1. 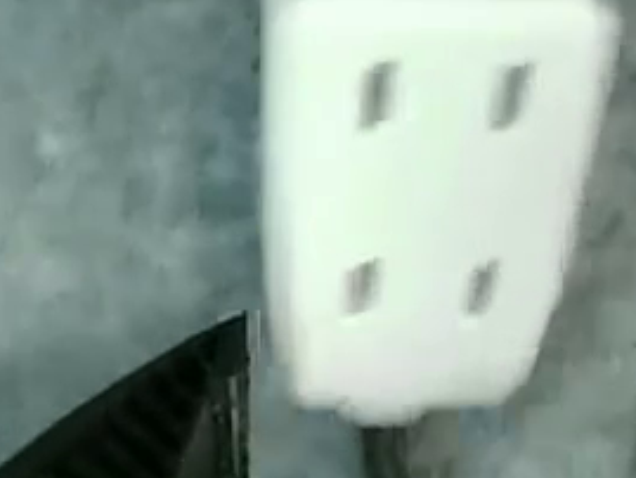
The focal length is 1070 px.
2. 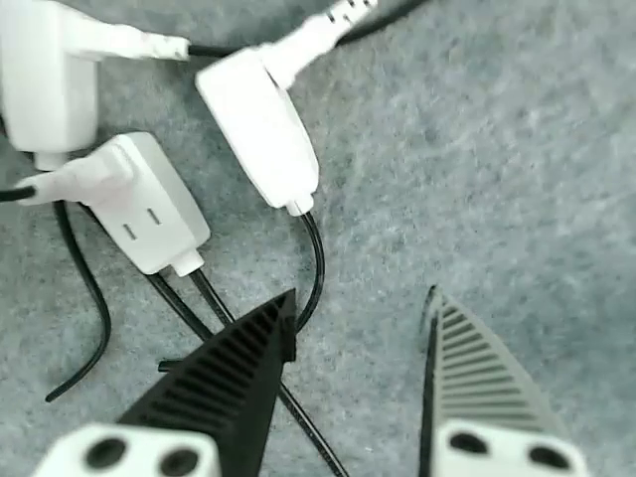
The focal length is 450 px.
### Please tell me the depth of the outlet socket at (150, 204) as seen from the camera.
about 16.3 centimetres

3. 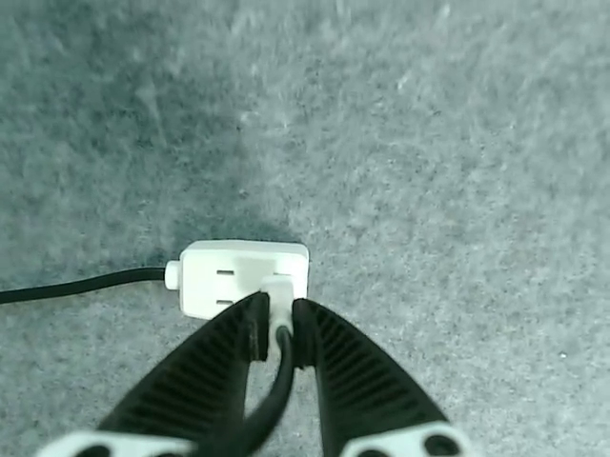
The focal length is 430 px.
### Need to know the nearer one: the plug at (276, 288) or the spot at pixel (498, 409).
the plug at (276, 288)

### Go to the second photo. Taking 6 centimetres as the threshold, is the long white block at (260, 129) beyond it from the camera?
yes

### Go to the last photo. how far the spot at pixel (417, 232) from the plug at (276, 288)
about 6.9 centimetres

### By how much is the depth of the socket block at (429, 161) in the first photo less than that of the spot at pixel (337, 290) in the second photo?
8.3 centimetres

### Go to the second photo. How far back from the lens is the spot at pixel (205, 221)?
about 18.3 centimetres

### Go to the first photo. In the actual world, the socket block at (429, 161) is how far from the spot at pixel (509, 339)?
about 2.5 centimetres

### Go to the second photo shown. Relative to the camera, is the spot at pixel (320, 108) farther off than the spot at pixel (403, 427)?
no

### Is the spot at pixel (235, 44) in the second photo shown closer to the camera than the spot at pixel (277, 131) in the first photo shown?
no

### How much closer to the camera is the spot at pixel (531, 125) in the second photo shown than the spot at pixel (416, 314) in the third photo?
2.9 centimetres

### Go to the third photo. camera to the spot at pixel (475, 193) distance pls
about 17.4 centimetres

